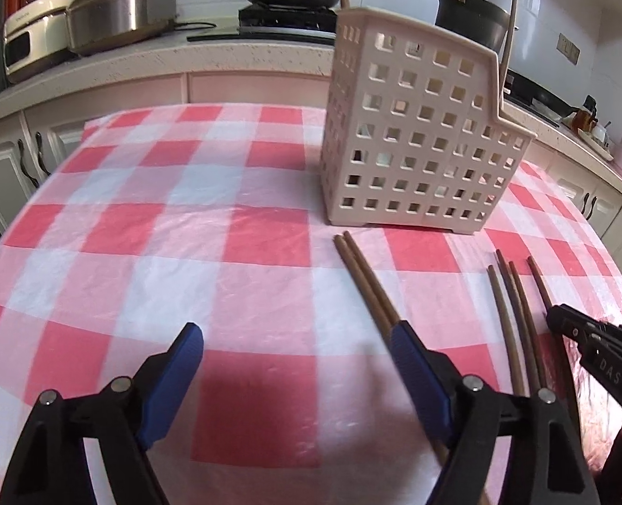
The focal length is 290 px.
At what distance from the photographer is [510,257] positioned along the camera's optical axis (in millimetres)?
215

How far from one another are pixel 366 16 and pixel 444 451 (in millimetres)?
217

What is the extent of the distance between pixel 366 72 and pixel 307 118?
0.806ft

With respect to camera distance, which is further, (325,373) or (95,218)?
(95,218)

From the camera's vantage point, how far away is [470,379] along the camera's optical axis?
0.229ft

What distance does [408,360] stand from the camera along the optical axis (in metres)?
0.10

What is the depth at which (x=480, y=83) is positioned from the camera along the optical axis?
124 mm

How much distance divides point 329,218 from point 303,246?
3.0 cm

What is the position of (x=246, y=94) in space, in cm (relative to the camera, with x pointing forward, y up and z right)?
(36.1, 22.9, -9.1)

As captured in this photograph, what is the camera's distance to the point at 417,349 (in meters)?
0.09

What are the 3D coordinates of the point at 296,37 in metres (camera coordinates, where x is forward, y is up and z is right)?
(0.376, 0.356, -0.020)

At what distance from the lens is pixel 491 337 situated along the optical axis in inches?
6.15

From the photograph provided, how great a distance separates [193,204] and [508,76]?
2.525ft

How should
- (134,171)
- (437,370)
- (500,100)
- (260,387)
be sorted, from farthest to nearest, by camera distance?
(134,171)
(500,100)
(260,387)
(437,370)

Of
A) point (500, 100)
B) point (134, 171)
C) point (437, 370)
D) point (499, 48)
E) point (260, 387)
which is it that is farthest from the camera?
point (499, 48)

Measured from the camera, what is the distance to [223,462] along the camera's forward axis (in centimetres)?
9.6

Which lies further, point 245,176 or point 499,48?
point 499,48

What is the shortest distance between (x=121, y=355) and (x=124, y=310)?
0.03 meters

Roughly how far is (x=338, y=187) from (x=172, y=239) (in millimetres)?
116

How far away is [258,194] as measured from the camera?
0.730 ft

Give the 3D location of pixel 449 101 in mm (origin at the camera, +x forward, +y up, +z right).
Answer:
(136, 87, 81)

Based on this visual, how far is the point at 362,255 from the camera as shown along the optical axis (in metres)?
0.19

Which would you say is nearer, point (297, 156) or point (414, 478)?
point (414, 478)
